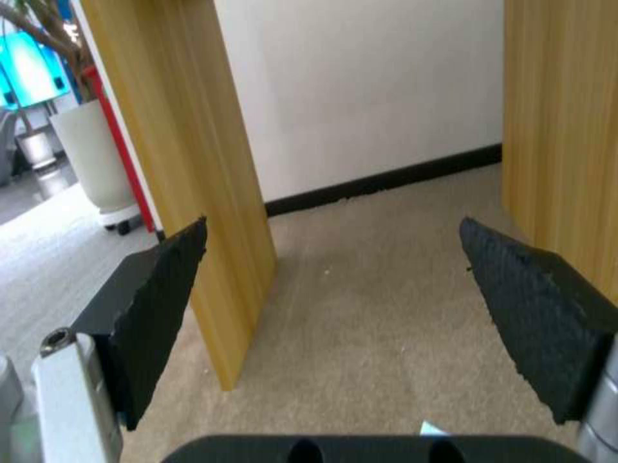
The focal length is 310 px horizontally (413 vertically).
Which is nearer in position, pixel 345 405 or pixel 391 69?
pixel 345 405

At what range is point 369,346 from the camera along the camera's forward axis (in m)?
0.570

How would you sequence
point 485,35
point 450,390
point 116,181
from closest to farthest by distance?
point 450,390 → point 485,35 → point 116,181

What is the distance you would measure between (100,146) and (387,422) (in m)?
1.705

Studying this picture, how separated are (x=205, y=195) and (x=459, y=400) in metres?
0.538

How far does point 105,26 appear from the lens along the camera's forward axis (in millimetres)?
418

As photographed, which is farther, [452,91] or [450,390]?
[452,91]

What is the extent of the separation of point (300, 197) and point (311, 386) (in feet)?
2.221

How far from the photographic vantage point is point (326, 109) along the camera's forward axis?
1.027 meters

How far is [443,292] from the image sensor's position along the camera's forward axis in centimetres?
62.2

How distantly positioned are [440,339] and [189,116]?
1.851 feet

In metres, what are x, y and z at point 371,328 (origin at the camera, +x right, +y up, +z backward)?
(0.116, -0.141, -0.601)

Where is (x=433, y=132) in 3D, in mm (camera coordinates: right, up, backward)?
(387, 232, -989)

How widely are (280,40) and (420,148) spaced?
51.3 centimetres

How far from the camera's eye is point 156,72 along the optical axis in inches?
20.62

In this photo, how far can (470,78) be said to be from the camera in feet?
3.017

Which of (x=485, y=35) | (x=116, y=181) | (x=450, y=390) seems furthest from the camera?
(x=116, y=181)

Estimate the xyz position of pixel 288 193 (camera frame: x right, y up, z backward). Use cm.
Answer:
(-8.4, 10.1, -115.8)

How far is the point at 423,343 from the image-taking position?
1.787ft

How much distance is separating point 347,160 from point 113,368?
102.9cm

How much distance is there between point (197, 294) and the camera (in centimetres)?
57.3

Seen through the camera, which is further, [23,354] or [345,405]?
[23,354]

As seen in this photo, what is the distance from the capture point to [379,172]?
1064mm
